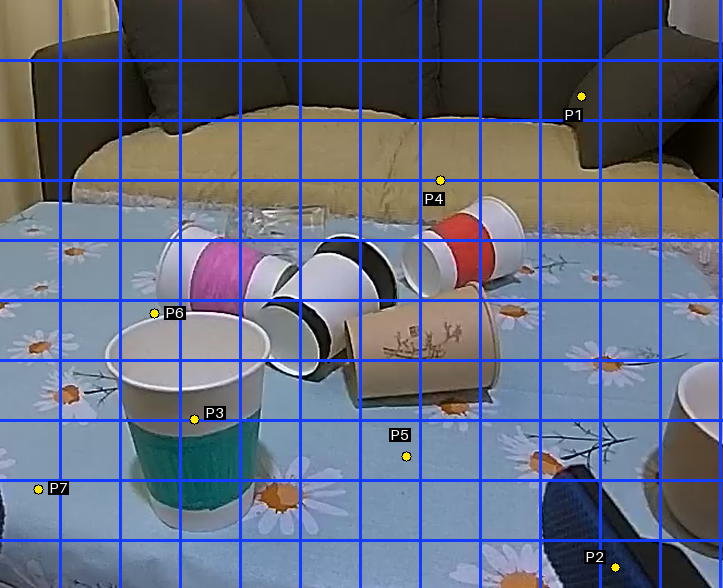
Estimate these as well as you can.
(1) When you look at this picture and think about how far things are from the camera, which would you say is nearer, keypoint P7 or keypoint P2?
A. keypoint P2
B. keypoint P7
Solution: A
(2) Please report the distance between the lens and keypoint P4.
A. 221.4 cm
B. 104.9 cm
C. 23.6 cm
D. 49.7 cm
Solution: B
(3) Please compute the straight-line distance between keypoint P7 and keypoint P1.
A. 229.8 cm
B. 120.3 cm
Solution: B
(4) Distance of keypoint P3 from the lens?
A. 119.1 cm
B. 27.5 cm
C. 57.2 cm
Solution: B
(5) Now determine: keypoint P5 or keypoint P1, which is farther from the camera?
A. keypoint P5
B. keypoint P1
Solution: B
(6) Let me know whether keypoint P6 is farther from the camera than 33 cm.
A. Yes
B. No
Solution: A
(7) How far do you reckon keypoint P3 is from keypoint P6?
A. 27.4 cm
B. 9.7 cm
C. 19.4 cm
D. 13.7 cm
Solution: A
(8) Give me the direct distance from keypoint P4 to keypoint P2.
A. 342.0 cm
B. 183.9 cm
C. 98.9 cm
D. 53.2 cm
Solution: C
